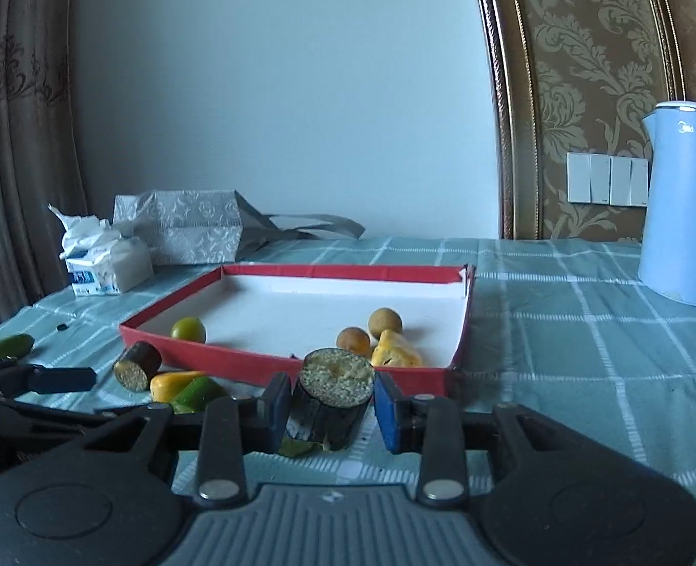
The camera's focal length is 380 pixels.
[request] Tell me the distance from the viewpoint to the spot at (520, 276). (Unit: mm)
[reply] 441 mm
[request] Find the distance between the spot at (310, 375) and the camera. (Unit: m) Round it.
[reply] 0.13 m
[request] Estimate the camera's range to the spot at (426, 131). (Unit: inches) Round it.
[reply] 28 in
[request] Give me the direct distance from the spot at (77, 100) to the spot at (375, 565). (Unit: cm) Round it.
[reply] 147 cm
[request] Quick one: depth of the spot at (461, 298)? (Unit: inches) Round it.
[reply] 15 in
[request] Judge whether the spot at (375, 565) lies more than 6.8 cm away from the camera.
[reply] No
